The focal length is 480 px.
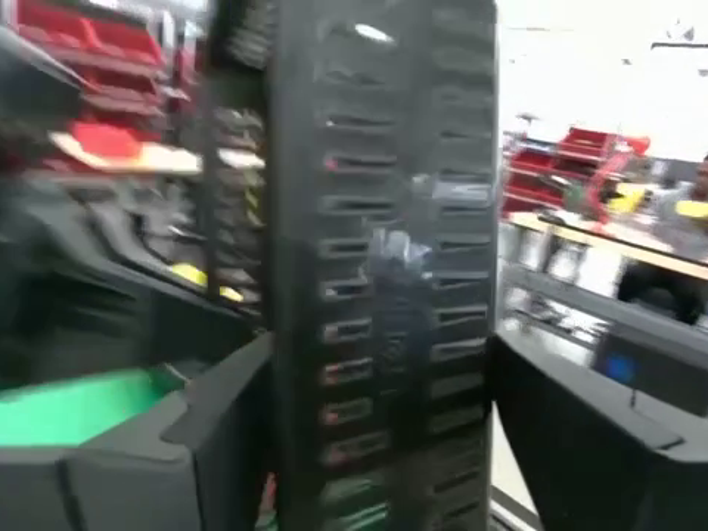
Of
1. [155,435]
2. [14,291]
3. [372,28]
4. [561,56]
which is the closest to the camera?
[155,435]

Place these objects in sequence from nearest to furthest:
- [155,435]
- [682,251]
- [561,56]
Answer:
[155,435], [682,251], [561,56]

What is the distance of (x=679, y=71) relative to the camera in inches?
141.53

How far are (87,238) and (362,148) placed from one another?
111 mm

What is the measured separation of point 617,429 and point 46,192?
0.165 meters

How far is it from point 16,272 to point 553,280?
2656mm

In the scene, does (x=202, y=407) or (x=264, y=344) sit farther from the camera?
(x=264, y=344)

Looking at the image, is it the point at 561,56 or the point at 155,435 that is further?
the point at 561,56

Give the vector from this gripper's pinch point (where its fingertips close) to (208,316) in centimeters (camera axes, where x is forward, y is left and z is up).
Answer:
(4.9, 5.6, 0.2)

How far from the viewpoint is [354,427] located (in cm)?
8.8

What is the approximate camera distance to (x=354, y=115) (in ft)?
0.277

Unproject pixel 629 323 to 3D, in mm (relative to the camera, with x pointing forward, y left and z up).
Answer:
(2181, -1242, -264)

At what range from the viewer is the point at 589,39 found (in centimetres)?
405.1

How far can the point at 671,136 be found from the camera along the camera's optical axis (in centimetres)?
356.8

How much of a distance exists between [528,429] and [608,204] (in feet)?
8.808

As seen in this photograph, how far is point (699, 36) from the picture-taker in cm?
355.4

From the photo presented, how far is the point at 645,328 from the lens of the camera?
214.1cm

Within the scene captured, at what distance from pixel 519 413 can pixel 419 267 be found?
0.033 metres

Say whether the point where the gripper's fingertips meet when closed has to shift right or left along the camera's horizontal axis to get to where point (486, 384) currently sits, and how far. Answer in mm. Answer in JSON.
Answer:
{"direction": "right", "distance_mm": 20}

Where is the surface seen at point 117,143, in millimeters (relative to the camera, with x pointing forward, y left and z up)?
(2154, 1088, 558)

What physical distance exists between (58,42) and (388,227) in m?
3.986

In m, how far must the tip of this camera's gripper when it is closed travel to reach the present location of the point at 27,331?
0.111

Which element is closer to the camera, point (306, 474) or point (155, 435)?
point (155, 435)

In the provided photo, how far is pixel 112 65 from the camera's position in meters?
3.336

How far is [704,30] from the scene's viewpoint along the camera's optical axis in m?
3.542

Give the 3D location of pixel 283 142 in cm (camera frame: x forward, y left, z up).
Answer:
(8.0, 1.2, 2.1)

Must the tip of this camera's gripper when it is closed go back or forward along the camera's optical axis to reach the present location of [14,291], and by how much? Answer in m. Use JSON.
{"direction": "forward", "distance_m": 0.026}
